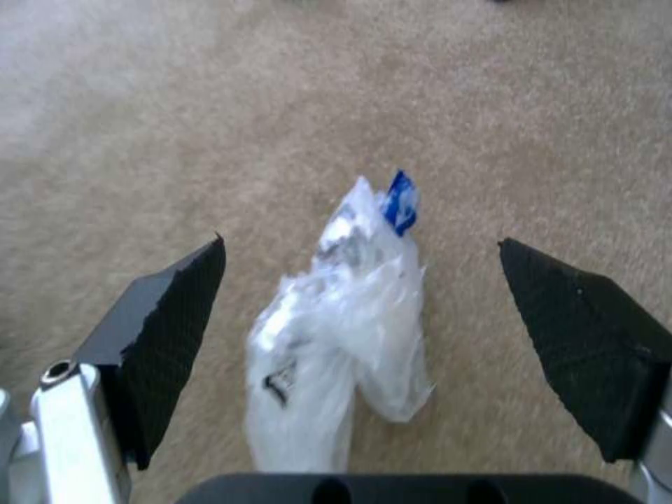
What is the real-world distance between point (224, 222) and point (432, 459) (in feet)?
0.693

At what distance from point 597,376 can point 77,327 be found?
318mm

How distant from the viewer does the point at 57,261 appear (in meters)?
0.297

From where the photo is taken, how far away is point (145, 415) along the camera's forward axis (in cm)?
7.8

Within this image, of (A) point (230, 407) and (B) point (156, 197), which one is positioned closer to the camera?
(A) point (230, 407)

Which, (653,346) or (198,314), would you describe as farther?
(198,314)

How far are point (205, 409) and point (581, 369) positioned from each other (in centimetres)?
20.4

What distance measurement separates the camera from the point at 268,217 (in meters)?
0.288

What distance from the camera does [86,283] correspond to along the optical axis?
11.01 inches

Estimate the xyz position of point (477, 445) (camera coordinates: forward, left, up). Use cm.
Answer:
(18.7, -7.9, -8.1)

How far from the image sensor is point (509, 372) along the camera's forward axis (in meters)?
0.204

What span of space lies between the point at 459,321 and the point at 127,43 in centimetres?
53.5

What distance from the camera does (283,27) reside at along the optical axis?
447 mm

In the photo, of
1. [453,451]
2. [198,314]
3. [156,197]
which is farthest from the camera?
[156,197]

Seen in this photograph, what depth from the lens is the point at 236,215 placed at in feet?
0.965

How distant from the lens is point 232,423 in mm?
211

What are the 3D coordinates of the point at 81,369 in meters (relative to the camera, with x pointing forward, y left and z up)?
(0.071, 0.054, -0.019)
